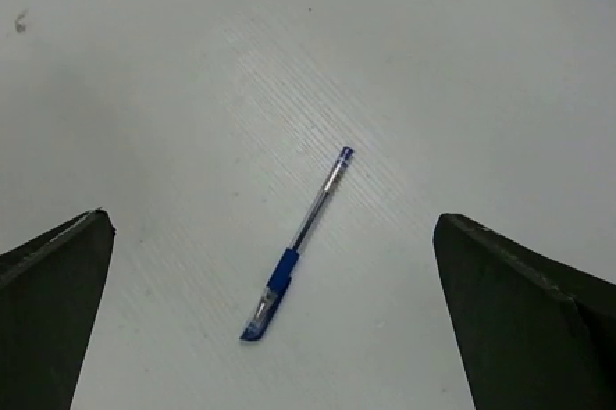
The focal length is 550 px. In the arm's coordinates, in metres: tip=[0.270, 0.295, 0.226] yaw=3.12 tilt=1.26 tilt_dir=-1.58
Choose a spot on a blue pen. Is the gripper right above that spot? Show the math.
Blue pen: pixel (281, 275)
Where the gripper would land: (287, 315)
Offset right in the image ≈ -0.004 m
Offset up in the image ≈ 0.024 m
Image right, in the arm's axes = (cos(yaw), sin(yaw)) = (cos(3.12), sin(3.12)) = (-1.000, 0.022)
Image up, in the arm's axes = (-sin(yaw), cos(yaw)) = (-0.022, -1.000)
Move = offset right × image right + offset up × image up = -0.004 × (-1.000, 0.022) + 0.024 × (-0.022, -1.000) = (0.003, -0.024) m
New position = tip + move = (0.270, 0.295) + (0.003, -0.024) = (0.273, 0.271) m
Length of the move = √(0.003² + (-0.024)²) = 0.024 m
Lined up (within 0.02 m)? 0.024 ≥ 0.02, so no
